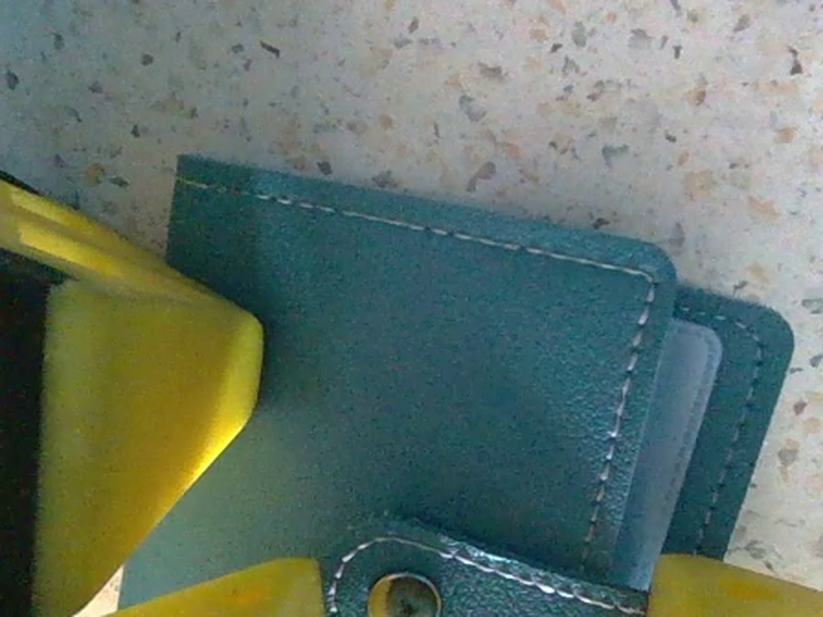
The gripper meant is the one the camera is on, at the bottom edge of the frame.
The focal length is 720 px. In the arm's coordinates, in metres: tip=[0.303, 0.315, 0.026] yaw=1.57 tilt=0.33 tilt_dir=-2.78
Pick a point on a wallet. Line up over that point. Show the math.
Wallet: at (509, 384)
Spot straight below the gripper: (483, 590)
Error right in the image ≈ 0.004 m
Error up in the image ≈ 0.027 m
Image right, in the arm's axes = (cos(yaw), sin(yaw)) = (cos(1.57), sin(1.57)) = (0.001, 1.000)
Image up, in the arm's axes = (-sin(yaw), cos(yaw)) = (-1.000, 0.001)
Move = error right × image right + error up × image up = 0.004 × (0.001, 1.000) + 0.027 × (-1.000, 0.001) = (-0.027, 0.004) m
Target = tip + move = (0.303, 0.315) + (-0.027, 0.004) = (0.276, 0.319) m
Length of the move = √((-0.027)² + 0.004²) = 0.027 m
Lined up already (within 0.02 m)? 0.027 ≥ 0.02, so no
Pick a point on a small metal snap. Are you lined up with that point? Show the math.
Small metal snap: at (403, 601)
Spot straight below the gripper: (483, 590)
Error right in the image ≈ -0.010 m
Error up in the image ≈ -0.001 m
Image right, in the arm's axes = (cos(yaw), sin(yaw)) = (cos(1.57), sin(1.57)) = (0.001, 1.000)
Image up, in the arm's axes = (-sin(yaw), cos(yaw)) = (-1.000, 0.001)
Move = error right × image right + error up × image up = -0.010 × (0.001, 1.000) + (-0.001) × (-1.000, 0.001) = (0.001, -0.010) m
Target = tip + move = (0.303, 0.315) + (0.001, -0.010) = (0.304, 0.305) m
Length of the move = √(0.001² + (-0.010)²) = 0.010 m
Lined up (within 0.02 m)? 0.010 < 0.02, so yes
